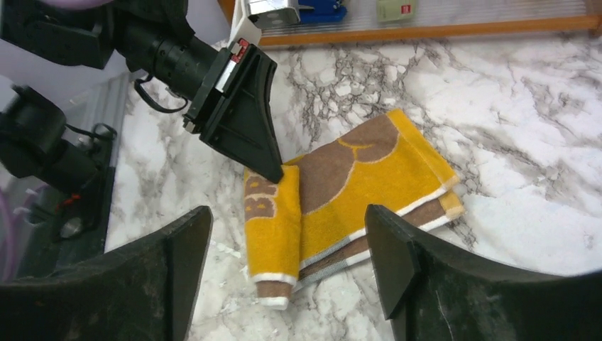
**how much do we shift the wrist sideways to center the fingers on the towel at 381,167
Tell me briefly.**
Roughly 0.086 meters right.

**Would the hand remain short of the towel at 381,167 following a 0.09 meters forward move along its axis?**
yes

